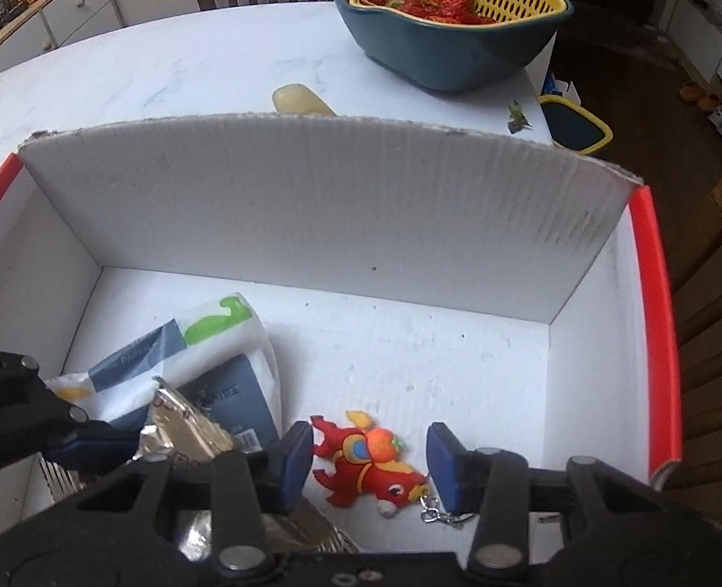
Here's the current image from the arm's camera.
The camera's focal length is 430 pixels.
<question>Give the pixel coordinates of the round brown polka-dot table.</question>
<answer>not in frame</answer>
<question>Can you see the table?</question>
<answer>yep</answer>
